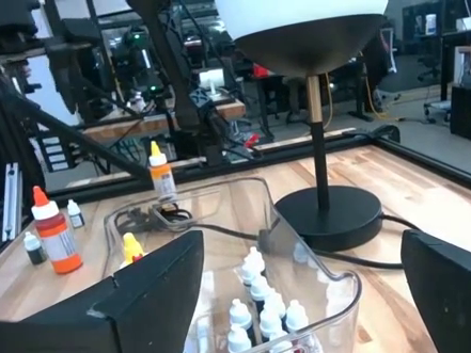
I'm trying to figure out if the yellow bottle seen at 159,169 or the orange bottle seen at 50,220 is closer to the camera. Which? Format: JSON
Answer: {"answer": "orange bottle"}
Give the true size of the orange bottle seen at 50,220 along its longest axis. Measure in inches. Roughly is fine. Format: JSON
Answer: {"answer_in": 5}
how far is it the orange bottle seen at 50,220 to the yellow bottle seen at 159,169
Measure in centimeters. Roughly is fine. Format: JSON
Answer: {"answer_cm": 19}
